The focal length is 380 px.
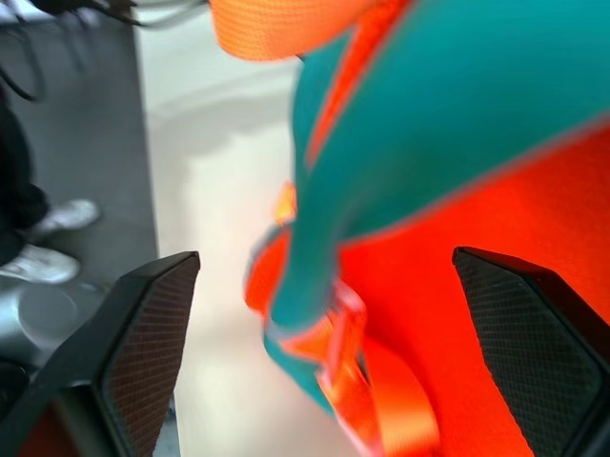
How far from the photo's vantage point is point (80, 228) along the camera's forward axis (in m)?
1.015

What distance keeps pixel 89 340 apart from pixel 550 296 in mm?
81

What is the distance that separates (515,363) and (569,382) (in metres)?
0.016

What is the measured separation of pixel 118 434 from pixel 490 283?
0.263ft

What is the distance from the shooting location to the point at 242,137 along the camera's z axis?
1.212 feet

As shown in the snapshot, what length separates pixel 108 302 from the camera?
70 millimetres

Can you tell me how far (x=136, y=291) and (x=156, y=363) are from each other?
0.048 feet

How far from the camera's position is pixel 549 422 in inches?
2.64

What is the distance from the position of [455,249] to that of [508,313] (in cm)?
2.8

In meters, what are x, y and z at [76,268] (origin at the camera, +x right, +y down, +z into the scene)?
(-0.589, 0.108, 0.991)

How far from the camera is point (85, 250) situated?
3.300ft

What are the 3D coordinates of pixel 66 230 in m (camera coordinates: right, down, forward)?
(-0.634, 0.010, 1.018)

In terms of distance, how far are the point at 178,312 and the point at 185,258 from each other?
0.014 metres

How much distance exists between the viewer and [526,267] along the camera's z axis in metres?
0.079

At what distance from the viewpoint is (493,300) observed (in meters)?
0.085

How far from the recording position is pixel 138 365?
66mm

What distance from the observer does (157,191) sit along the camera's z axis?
33.1 cm

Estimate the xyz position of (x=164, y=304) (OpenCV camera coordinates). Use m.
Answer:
(-0.028, 0.016, 0.078)
